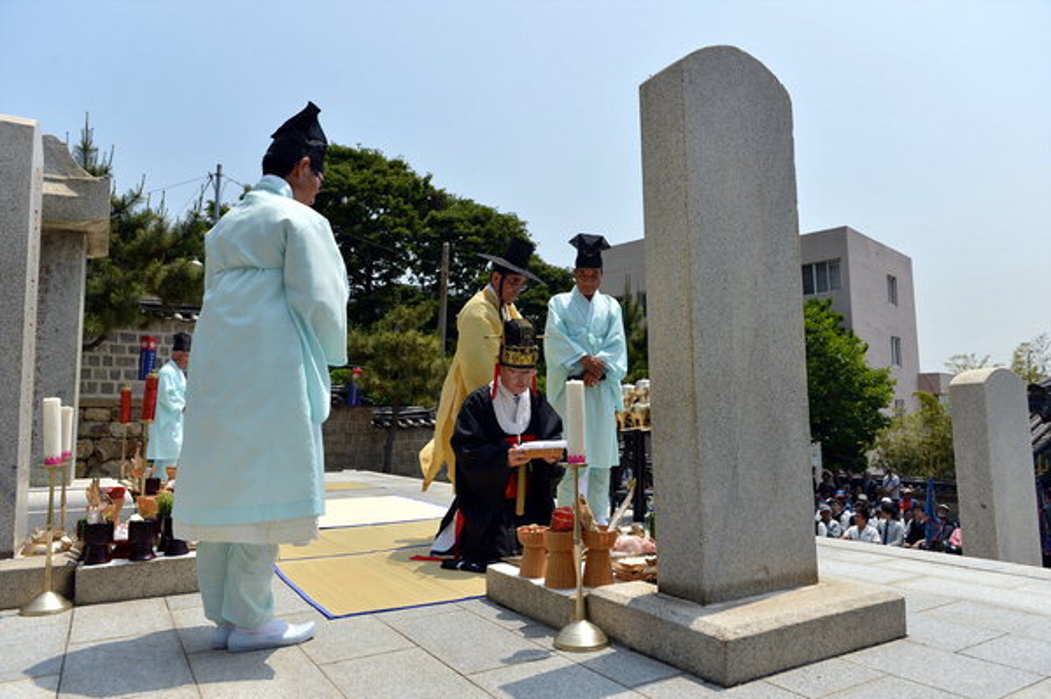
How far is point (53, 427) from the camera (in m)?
3.578
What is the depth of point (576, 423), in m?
3.133
